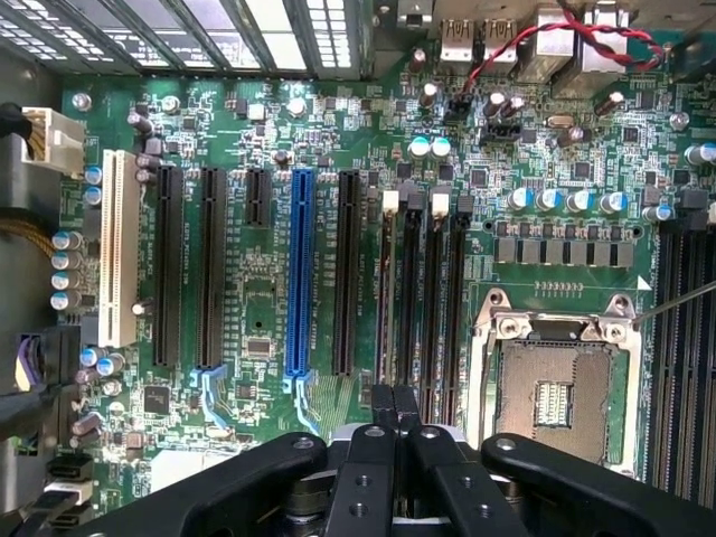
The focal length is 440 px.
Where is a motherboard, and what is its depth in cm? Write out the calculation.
Pixel: (299, 243)
Edge pixels: (58, 291), (660, 254)
Apparent span = √((660 − 58)² + (291 − 254)²) = 603 px
Real span ≈ 27.3 cm
Distance = focal length × real span / apparent span = 440 × 27.3 / 603 = 19.9 cm
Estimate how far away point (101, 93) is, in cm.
20.1
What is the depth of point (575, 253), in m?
0.19
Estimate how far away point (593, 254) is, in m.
0.19
